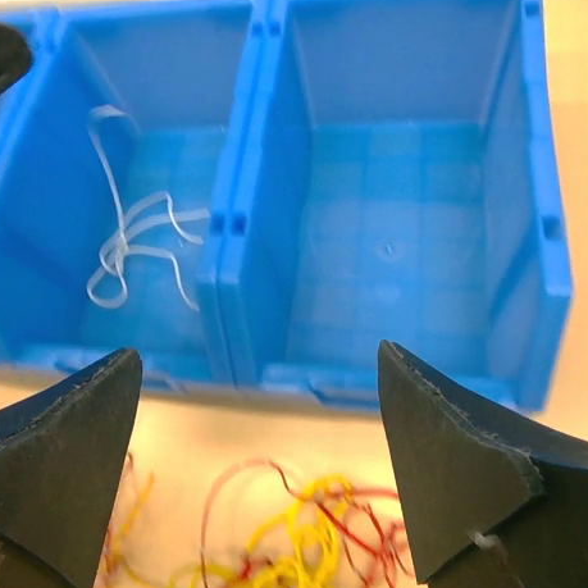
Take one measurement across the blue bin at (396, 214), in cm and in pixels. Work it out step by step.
Real size ≈ 14.6 cm
Edges: (236, 195), (559, 195)
Size in the image = 559 - 236 = 323 px
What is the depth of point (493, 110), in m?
0.328
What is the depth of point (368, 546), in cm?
27.3
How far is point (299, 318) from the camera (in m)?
0.334
